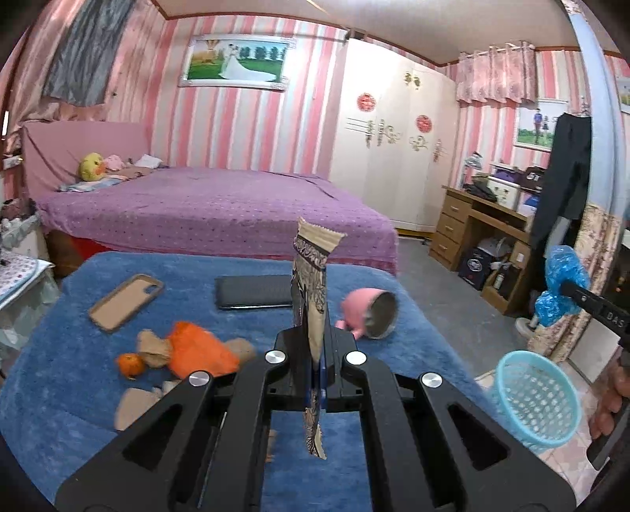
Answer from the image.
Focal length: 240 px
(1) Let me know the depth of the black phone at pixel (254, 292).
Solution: 41.5 centimetres
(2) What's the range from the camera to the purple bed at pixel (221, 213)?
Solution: 98.9 centimetres
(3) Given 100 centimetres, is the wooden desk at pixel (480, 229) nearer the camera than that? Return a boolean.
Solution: False
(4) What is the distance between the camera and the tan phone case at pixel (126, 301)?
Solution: 31.7 centimetres
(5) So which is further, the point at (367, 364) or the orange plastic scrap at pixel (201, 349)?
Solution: The orange plastic scrap at pixel (201, 349)
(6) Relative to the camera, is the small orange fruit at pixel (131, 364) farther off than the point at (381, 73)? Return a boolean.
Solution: False
